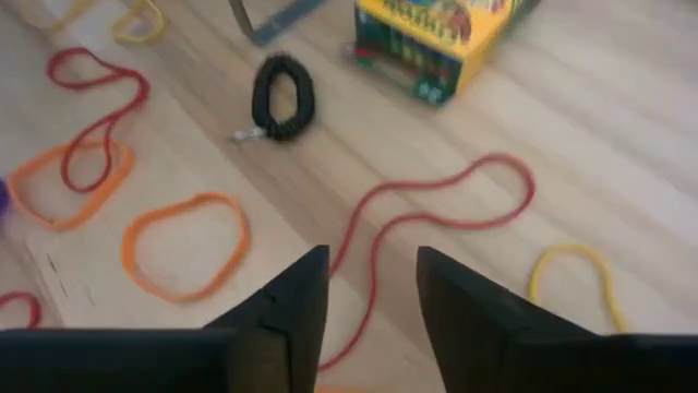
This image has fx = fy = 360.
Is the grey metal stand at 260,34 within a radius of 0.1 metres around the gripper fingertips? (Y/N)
N
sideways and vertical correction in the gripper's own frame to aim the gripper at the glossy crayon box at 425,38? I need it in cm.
Move the gripper 3.0 centimetres right and 6.9 centimetres up.
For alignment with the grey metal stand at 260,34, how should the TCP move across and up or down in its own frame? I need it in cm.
In the end effector's frame, pointing the fingers straight at the grey metal stand at 260,34 calls for a shift of 6.6 centimetres left and 7.6 centimetres up.
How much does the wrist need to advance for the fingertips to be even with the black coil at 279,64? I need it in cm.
Still 12.7 centimetres.
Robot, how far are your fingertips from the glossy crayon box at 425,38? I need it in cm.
12.8 centimetres away.
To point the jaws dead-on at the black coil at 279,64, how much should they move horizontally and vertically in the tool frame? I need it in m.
Aligning the claw with the black coil at 279,64 in gripper coordinates takes 0.050 metres left and 0.057 metres up.
